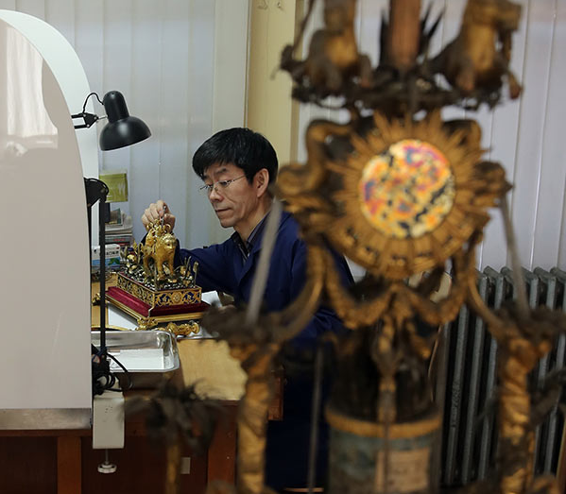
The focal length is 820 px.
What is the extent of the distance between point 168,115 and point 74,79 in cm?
46

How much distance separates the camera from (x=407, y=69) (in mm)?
948

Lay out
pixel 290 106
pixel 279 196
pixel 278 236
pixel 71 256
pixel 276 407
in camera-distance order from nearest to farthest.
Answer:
pixel 279 196
pixel 71 256
pixel 276 407
pixel 278 236
pixel 290 106

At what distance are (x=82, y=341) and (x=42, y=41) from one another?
185 centimetres

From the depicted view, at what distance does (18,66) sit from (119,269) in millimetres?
1505

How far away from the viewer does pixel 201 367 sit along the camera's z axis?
6.42 feet

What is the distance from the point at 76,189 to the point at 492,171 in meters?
0.75

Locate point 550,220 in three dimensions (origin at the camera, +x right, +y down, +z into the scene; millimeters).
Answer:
(974, -96, 2997)

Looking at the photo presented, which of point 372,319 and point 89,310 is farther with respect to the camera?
point 89,310

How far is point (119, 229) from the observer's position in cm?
318

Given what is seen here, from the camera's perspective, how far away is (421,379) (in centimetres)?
101

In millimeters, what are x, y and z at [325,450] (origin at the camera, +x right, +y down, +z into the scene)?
(101, 483, 1954)

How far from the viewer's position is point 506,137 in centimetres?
295

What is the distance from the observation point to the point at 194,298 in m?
2.35

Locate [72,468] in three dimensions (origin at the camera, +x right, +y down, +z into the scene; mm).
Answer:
(-445, 469, 1738)

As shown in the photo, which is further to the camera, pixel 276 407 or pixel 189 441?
pixel 276 407

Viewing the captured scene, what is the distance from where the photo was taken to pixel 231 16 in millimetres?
3288

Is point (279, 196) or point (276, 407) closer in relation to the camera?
point (279, 196)

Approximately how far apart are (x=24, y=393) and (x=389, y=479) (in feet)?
2.56

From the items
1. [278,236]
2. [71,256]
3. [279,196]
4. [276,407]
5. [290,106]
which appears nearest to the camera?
[279,196]

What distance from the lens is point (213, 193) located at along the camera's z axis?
2.35m

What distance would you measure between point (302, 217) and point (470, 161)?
0.68ft

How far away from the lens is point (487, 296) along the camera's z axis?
9.55 ft
